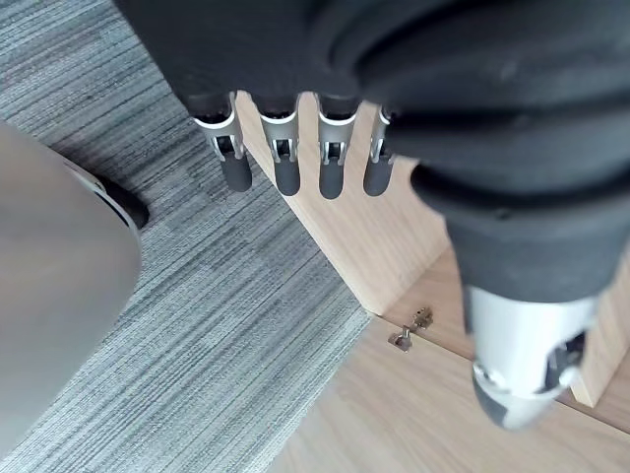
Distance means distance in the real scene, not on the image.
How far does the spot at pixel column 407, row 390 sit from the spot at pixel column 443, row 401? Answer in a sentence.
The spot at pixel column 407, row 390 lies at a distance from the spot at pixel column 443, row 401 of about 6.5 cm.
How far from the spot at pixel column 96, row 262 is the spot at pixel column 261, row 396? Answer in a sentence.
The actual distance between the spot at pixel column 261, row 396 and the spot at pixel column 96, row 262 is close to 53.6 cm.
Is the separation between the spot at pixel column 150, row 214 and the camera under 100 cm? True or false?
true
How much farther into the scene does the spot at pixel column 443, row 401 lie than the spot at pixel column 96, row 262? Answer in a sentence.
Subtracting the depth of the spot at pixel column 96, row 262 from that of the spot at pixel column 443, row 401 gives 25.9 cm.
